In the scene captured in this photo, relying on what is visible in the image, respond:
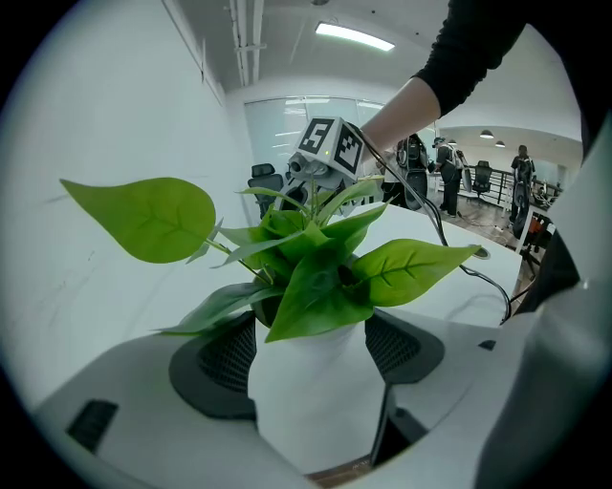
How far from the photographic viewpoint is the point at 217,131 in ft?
3.568

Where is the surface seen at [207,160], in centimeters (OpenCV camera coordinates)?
(-70.8, -58.5, 82.2)

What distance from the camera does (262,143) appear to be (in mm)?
1964

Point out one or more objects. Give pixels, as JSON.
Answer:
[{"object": "ceiling strip light", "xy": [353, 37]}, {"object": "potted plant", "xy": [316, 277]}]

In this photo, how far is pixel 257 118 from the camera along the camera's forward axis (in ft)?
5.821

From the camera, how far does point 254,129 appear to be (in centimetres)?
183.4

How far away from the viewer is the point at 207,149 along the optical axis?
0.815m

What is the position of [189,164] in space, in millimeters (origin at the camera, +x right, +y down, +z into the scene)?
(-611, -407, 569)

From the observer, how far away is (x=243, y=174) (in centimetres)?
205.3

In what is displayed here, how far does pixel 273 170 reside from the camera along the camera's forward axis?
181.4 cm

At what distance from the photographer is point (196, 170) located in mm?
644
